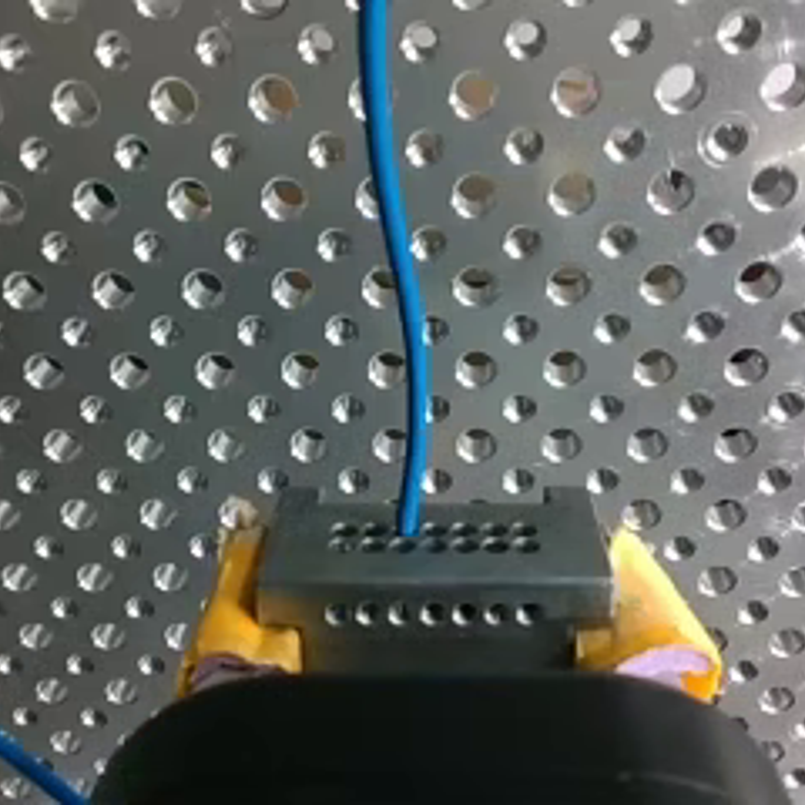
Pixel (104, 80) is 0 millimetres above the work surface.
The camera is 207 millimetres above the work surface.
